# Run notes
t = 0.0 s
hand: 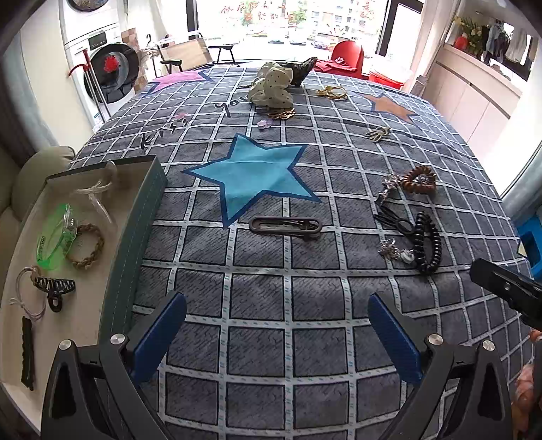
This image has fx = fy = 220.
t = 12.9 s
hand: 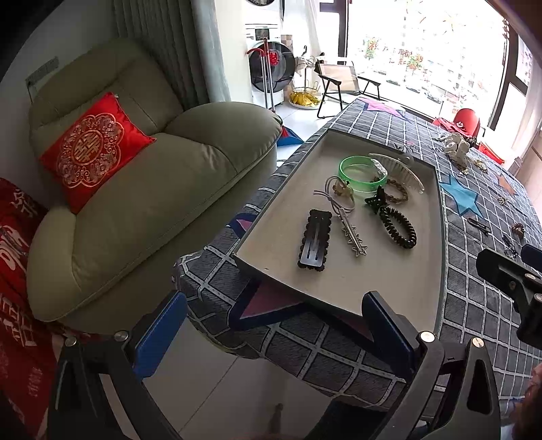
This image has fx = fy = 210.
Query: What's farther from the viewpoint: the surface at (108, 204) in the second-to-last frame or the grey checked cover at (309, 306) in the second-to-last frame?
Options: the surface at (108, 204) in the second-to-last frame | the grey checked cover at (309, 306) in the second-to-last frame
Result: the surface at (108, 204) in the second-to-last frame
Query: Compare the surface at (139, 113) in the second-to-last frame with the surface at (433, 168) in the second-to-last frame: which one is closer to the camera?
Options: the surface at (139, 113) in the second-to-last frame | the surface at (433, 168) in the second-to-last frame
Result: the surface at (433, 168) in the second-to-last frame
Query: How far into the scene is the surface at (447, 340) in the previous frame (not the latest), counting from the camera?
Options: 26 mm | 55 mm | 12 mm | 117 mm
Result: 117 mm
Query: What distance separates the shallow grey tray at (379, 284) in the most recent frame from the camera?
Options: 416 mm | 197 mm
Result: 197 mm
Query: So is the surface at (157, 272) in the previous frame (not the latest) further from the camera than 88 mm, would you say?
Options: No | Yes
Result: Yes
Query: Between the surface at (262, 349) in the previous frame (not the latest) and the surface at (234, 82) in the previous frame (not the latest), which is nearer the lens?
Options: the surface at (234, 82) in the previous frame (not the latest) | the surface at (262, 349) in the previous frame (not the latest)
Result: the surface at (262, 349) in the previous frame (not the latest)
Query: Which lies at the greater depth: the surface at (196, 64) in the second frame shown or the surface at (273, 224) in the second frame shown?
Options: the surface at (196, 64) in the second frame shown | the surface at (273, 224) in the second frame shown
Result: the surface at (196, 64) in the second frame shown
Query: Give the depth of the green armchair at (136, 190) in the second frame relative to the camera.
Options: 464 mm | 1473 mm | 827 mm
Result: 464 mm
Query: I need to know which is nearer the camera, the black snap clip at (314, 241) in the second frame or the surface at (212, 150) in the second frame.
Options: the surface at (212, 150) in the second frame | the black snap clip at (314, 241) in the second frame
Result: the black snap clip at (314, 241) in the second frame
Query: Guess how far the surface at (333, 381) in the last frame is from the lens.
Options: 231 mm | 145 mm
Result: 145 mm
